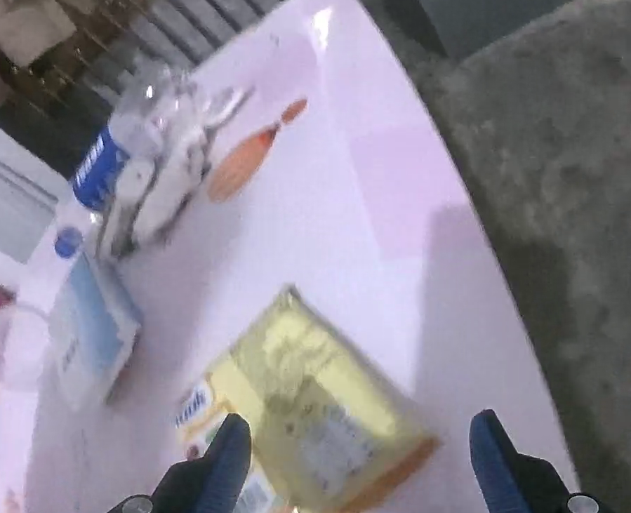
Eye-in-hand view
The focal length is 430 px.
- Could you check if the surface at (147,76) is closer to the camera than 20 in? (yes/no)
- yes
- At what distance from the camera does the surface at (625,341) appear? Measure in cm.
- It's 45.3 cm away.
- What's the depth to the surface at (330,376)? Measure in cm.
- Somewhere near 14.6 cm.
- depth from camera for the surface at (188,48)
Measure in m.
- It's about 2.193 m away.
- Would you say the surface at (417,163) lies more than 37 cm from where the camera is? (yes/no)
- no
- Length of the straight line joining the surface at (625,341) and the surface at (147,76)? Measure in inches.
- About 24.0 in.
